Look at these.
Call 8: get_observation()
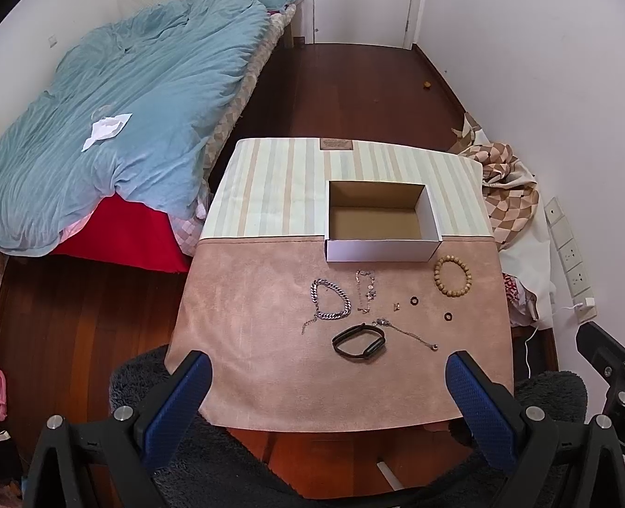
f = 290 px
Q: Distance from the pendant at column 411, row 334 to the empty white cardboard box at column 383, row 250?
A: The distance from the empty white cardboard box at column 383, row 250 to the pendant at column 411, row 334 is 0.140 metres.
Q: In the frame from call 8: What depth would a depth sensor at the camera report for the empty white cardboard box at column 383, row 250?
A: The distance from the camera to the empty white cardboard box at column 383, row 250 is 0.442 metres.
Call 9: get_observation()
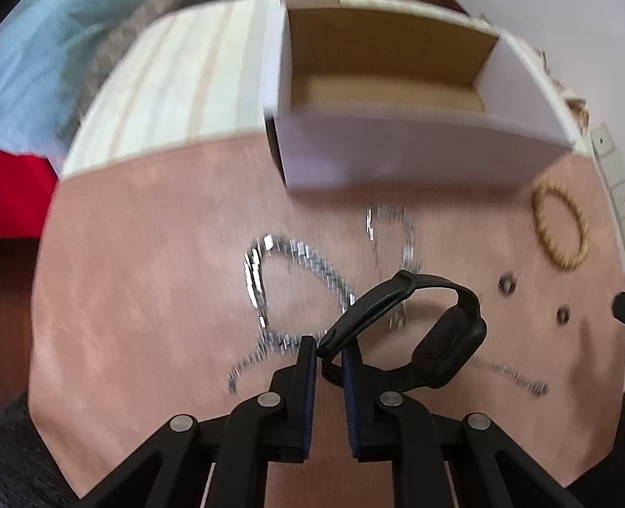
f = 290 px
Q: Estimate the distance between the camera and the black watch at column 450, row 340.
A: The camera is separated from the black watch at column 450, row 340 by 0.109 metres.
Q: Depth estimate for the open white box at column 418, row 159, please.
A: The open white box at column 418, row 159 appears at a camera distance of 0.148 metres.
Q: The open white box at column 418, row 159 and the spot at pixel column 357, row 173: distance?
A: From the open white box at column 418, row 159 to the spot at pixel column 357, row 173 it is 0.037 metres.
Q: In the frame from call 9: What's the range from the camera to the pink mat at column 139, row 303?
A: In camera coordinates, the pink mat at column 139, row 303 has a depth of 0.158 metres.
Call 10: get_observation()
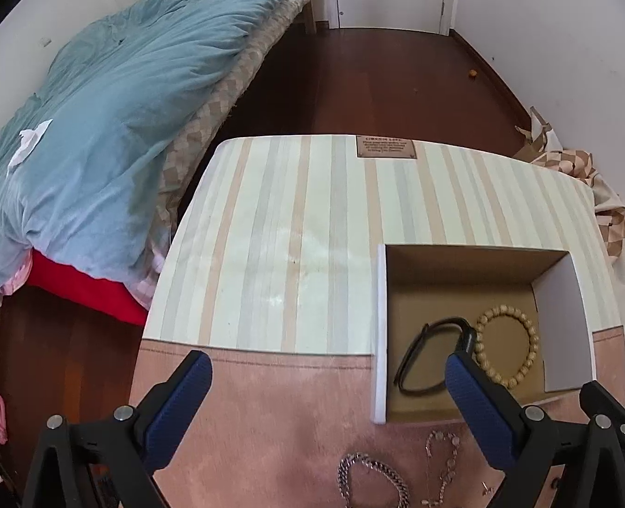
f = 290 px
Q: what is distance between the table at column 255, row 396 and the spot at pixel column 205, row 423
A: The actual distance between the table at column 255, row 396 and the spot at pixel column 205, row 423 is close to 0.057 metres.
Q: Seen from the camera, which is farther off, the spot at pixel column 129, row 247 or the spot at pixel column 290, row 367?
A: As for the spot at pixel column 129, row 247 and the spot at pixel column 290, row 367, the farther away is the spot at pixel column 129, row 247.
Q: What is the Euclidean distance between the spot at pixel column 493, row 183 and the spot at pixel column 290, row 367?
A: In the real scene, the spot at pixel column 493, row 183 and the spot at pixel column 290, row 367 are separated by 0.315 metres, point to point.
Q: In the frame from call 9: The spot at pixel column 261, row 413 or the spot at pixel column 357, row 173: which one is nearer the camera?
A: Comparing the spot at pixel column 261, row 413 with the spot at pixel column 357, row 173, the nearer to the camera is the spot at pixel column 261, row 413.
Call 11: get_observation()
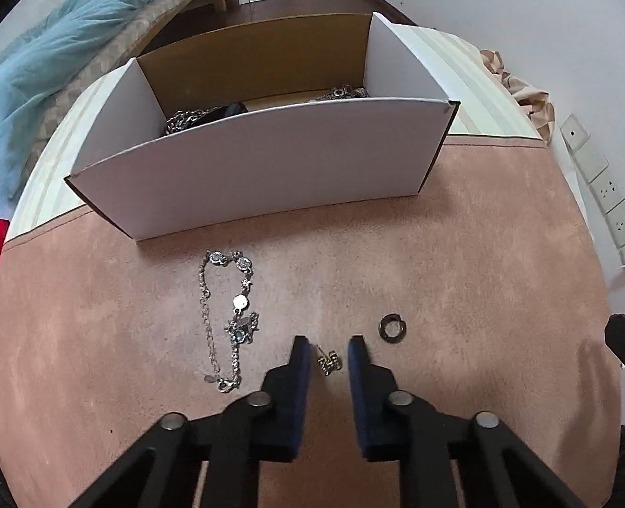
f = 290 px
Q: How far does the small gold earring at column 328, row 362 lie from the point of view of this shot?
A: Seen from the camera, the small gold earring at column 328, row 362 lies at a depth of 0.126 metres.
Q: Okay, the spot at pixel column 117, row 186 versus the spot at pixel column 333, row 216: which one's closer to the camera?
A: Of the spot at pixel column 117, row 186 and the spot at pixel column 333, row 216, the lower depth value goes to the spot at pixel column 117, row 186.
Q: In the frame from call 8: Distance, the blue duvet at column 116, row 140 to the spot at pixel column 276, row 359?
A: In the real scene, the blue duvet at column 116, row 140 and the spot at pixel column 276, row 359 are separated by 0.522 metres, point to point.
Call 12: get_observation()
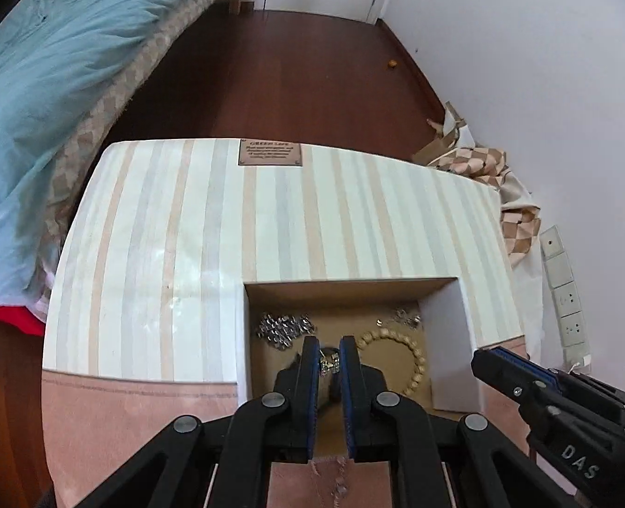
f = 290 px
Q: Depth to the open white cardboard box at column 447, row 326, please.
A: The range from the camera to the open white cardboard box at column 447, row 326 is 0.228 metres.
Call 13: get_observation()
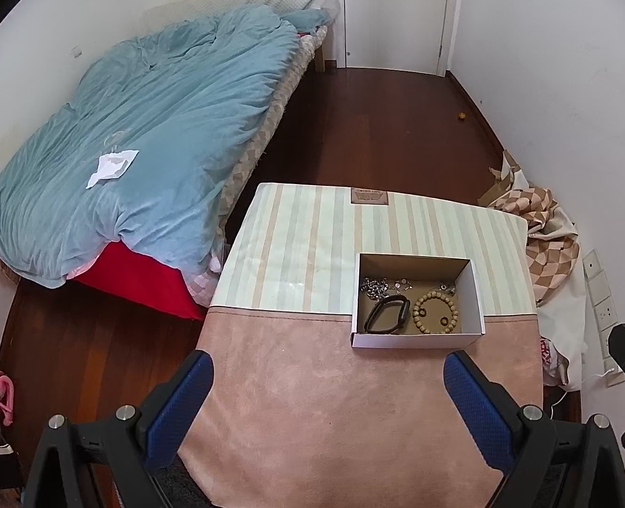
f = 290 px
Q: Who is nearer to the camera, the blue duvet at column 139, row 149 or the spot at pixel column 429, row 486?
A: Of the blue duvet at column 139, row 149 and the spot at pixel column 429, row 486, the one in front from the camera's view is the spot at pixel column 429, row 486.
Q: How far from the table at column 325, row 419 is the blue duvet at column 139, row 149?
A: The distance separating the blue duvet at column 139, row 149 and the table at column 325, row 419 is roughly 0.579 metres.
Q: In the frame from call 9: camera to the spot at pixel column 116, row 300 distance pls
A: The spot at pixel column 116, row 300 has a depth from the camera of 0.159 metres.
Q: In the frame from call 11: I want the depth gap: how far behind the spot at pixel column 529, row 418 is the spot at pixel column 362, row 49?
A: The distance from the camera to the spot at pixel column 362, row 49 minus the distance to the spot at pixel column 529, row 418 comes out to 0.070 metres.
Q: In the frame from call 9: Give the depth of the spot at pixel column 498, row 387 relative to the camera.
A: Looking through the camera, the spot at pixel column 498, row 387 is about 0.140 metres away.
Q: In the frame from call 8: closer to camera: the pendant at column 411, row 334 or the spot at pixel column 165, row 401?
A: Between the pendant at column 411, row 334 and the spot at pixel column 165, row 401, the one more in the foreground is the spot at pixel column 165, row 401.
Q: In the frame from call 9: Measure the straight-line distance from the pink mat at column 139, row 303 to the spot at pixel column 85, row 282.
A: The segment joining the pink mat at column 139, row 303 and the spot at pixel column 85, row 282 has a length of 0.059 metres.
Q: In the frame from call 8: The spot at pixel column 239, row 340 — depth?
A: Looking through the camera, the spot at pixel column 239, row 340 is about 0.418 metres away.
